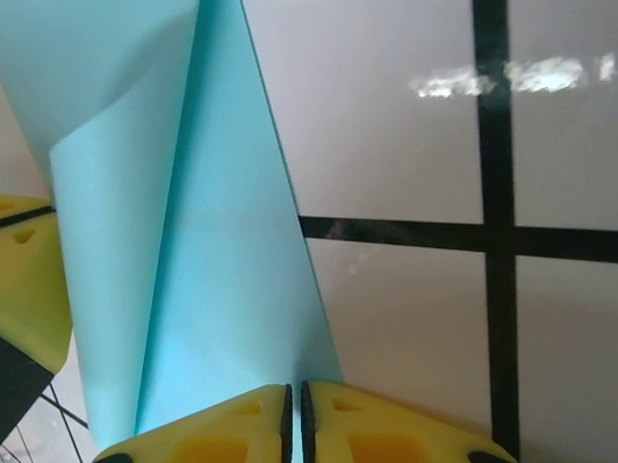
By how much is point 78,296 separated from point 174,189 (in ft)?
0.109

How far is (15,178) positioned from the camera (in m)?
0.148

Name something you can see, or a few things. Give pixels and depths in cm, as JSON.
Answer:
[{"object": "paper", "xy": [220, 280], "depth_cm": 9.9}]

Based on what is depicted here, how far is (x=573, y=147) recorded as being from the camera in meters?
0.052

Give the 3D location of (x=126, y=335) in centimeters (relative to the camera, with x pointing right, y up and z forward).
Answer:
(-4.4, -2.5, 10.8)

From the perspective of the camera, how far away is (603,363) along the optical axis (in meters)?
0.058

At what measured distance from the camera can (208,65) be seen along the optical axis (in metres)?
0.080

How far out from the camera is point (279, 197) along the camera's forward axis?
8.1cm

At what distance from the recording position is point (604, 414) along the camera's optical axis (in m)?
0.060

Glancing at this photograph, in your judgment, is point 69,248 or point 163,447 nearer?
point 163,447

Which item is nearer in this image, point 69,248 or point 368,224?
point 368,224

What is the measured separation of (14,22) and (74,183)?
0.064m

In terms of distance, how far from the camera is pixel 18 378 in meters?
0.109

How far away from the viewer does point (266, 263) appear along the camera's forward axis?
8.9cm

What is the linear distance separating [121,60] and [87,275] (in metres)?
0.046

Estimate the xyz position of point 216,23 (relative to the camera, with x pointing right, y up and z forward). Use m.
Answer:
(-0.015, 0.034, 0.075)

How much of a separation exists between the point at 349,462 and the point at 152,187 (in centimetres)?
5.9
